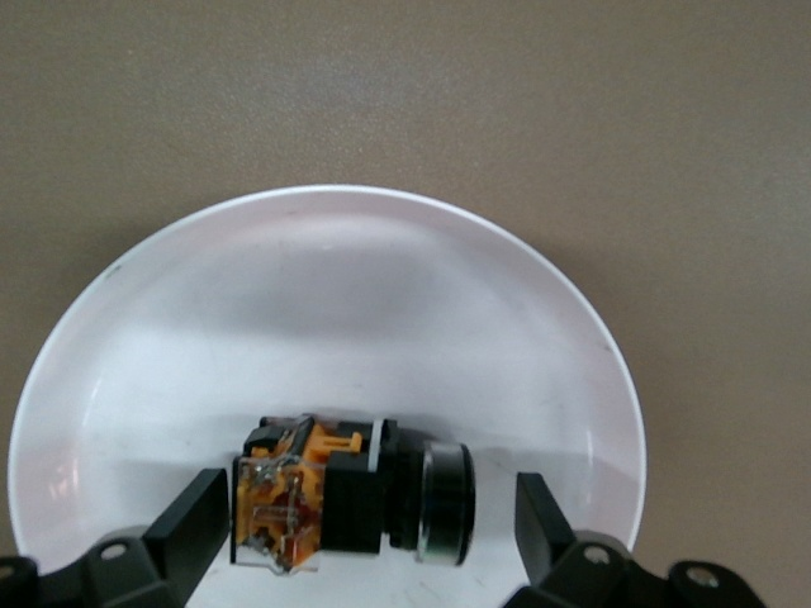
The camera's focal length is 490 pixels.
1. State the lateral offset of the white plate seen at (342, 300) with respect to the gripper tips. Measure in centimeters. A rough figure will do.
1 centimetre left, roughly.
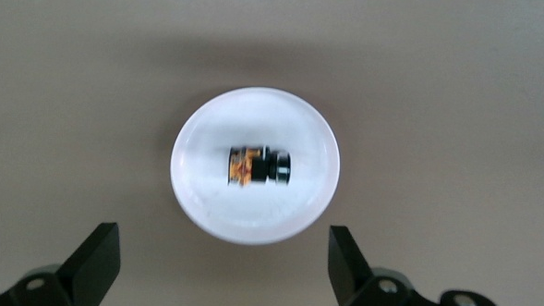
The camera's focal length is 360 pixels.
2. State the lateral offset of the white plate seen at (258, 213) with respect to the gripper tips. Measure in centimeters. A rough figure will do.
2 centimetres right, roughly.
